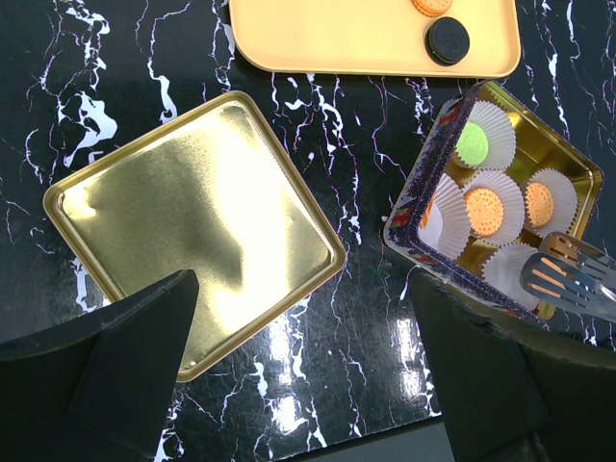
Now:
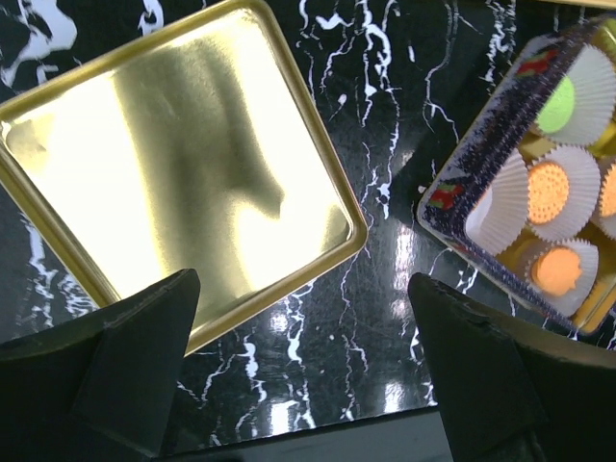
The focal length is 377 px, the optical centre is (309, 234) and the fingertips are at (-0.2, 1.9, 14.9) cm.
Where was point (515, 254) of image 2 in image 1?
[474, 264]
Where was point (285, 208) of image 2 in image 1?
[275, 241]
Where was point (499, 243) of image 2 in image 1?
[454, 252]
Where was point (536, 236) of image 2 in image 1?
[485, 244]
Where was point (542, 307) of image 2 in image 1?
[510, 305]
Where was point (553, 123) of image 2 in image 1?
[476, 158]
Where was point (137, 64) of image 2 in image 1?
[157, 145]
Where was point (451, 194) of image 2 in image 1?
[405, 214]
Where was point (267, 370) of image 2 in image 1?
[276, 387]
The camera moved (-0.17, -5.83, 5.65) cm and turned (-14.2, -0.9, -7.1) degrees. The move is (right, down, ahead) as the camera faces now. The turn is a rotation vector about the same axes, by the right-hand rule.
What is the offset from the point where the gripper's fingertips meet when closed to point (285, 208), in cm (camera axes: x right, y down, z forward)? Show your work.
Same point in image 1: (275, 241)
Lens distortion: small
Corrected for the turn = (275, 241) rotated by (14.2, 0.9, 7.1) degrees = (285, 142)
Disparity in y = 142 − 208 = -66 px
Pixels from centre = 142 − 234 = -92 px
Depth = (focal length × move down − pixels from centre × move ahead) / disparity = (377 × (-5.83) − (-92) × 5.65) / (-66) = (-2197.91 − (-519.8)) / (-66) = -1678.11 / (-66) = 25.4 cm
Right of the camera = (x − centre x) × depth / focal length = (285 − 309) × 25.4 / 377 = -1.6 cm
Down from the camera = (y − centre y) × depth / focal length = (208 − 234) × 25.4 / 377 = -1.8 cm
Offset = (right, down, depth) − fingertips = (-1.6, -1.8, 25.4) − (-0.2, 1.9, 14.9) = (-1.4, -3.7, 10.5) cm
Between the fingers? no
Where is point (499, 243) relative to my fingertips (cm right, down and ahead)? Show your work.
Same point in image 1: (454, 252)
Lens distortion: small
Corrected for the turn = (454, 252) rotated by (14.2, 0.9, 7.1) degrees = (465, 176)
Disparity in y = 176 − 243 = -67 px
Pixels from centre = 176 − 234 = -58 px
Depth = (focal length × move down − pixels from centre × move ahead) / disparity = (377 × (-5.83) − (-58) × 5.65) / (-67) = (-2197.91 − (-327.7)) / (-67) = -1870.21 / (-67) = 27.9 cm
Right of the camera ≈ 14.2 cm
Down from the camera ≈ 0.6 cm
Offset = (right, down, depth) − fingertips = (14.2, 0.6, 27.9) − (-0.2, 1.9, 14.9) = (14.4, -1.3, 13.0) cm
Between the fingers? no
